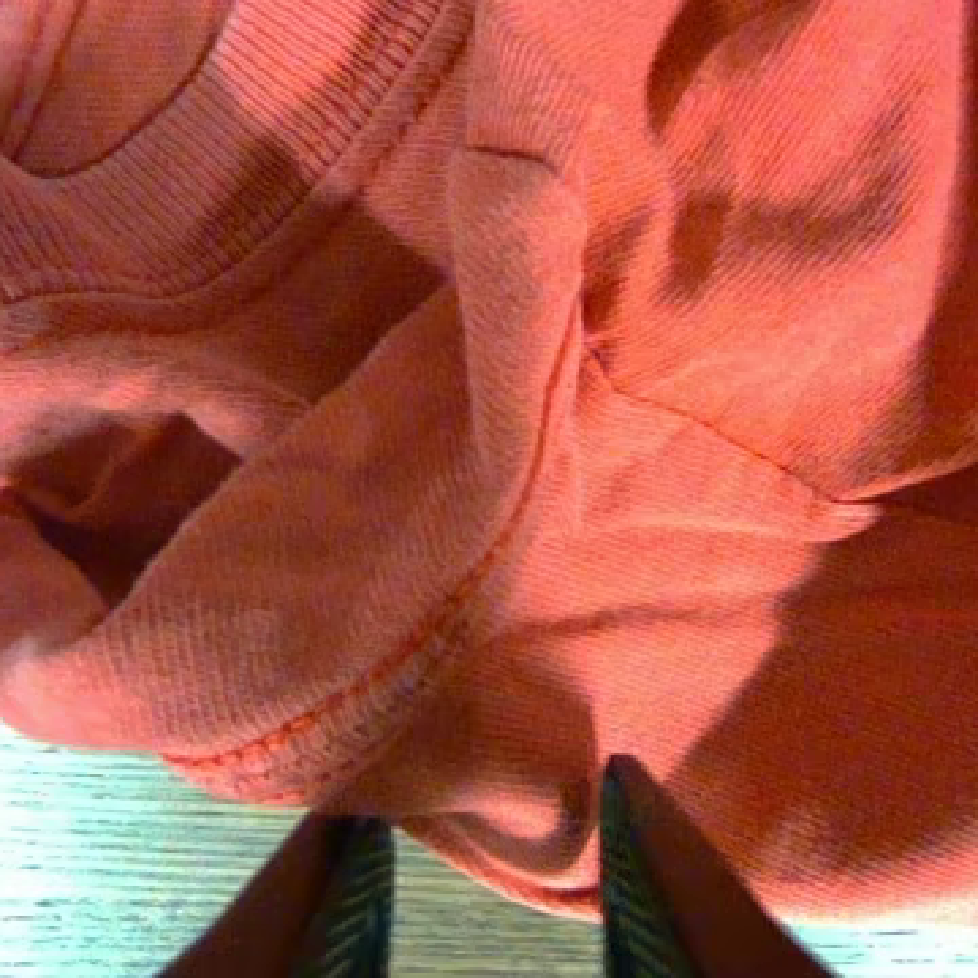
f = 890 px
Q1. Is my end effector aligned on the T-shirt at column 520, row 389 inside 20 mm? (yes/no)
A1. No

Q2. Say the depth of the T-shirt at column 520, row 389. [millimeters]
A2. The camera is 81 mm from the T-shirt at column 520, row 389.

